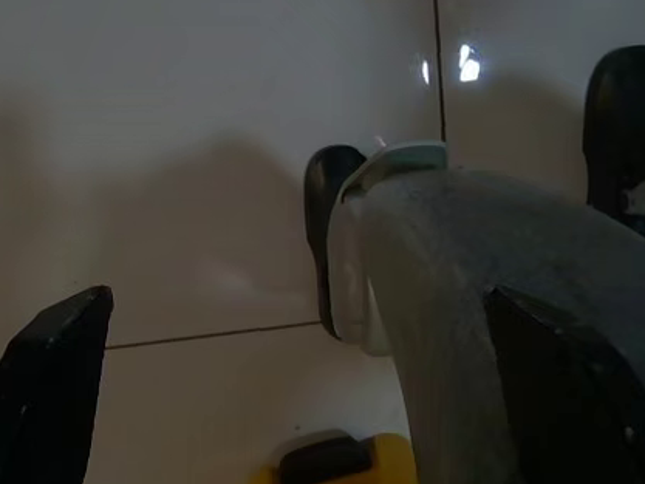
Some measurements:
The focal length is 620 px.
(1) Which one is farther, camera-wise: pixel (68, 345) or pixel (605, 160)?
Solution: Pixel (605, 160).
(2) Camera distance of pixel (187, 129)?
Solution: 53.8 cm.
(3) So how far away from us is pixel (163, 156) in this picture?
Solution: 54.1 cm.
